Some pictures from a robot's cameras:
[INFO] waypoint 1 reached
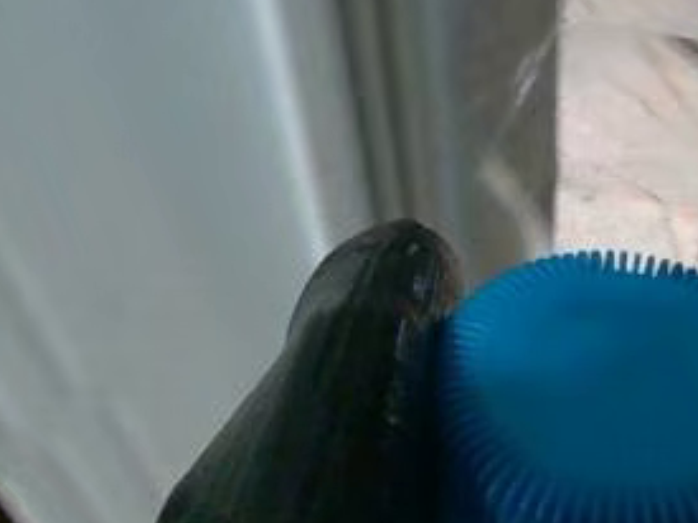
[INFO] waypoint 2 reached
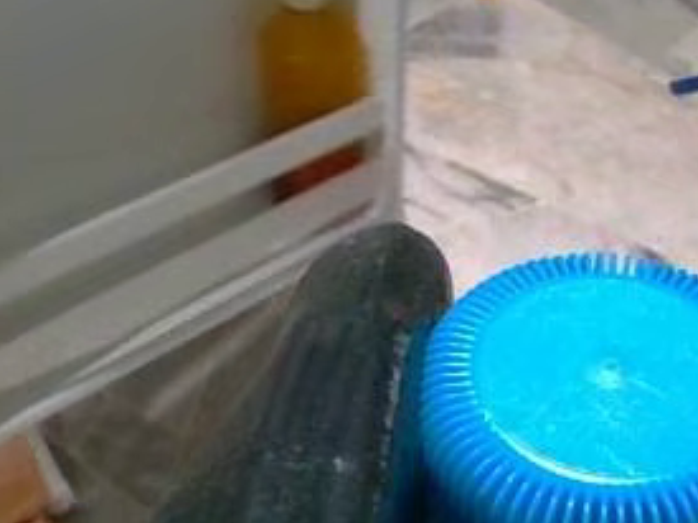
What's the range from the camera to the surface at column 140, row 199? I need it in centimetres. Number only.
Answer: 67.8
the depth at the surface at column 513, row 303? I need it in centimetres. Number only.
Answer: 8.1
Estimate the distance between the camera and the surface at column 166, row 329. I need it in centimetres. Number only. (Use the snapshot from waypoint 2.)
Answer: 67.6
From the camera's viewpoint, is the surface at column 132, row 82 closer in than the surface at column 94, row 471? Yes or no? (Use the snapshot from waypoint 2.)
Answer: yes
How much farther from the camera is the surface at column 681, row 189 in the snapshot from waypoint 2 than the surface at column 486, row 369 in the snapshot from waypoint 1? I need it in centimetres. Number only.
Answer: 117.7
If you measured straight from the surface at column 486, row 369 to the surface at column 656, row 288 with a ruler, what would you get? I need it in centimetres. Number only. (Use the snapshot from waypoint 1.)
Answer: 1.6
